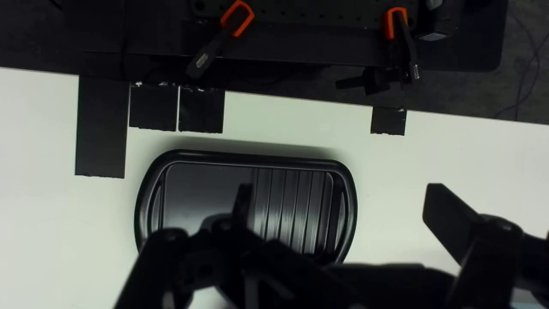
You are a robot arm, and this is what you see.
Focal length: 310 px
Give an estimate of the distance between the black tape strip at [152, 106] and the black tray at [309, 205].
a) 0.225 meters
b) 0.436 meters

a)

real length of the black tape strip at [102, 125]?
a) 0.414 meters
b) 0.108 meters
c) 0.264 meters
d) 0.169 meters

b)

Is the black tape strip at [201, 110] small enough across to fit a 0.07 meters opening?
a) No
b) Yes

b)

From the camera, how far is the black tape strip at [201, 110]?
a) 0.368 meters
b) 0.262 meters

a)

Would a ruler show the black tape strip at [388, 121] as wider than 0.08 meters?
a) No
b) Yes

a)

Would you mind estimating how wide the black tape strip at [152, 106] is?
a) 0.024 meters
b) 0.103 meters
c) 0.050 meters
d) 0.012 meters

c)

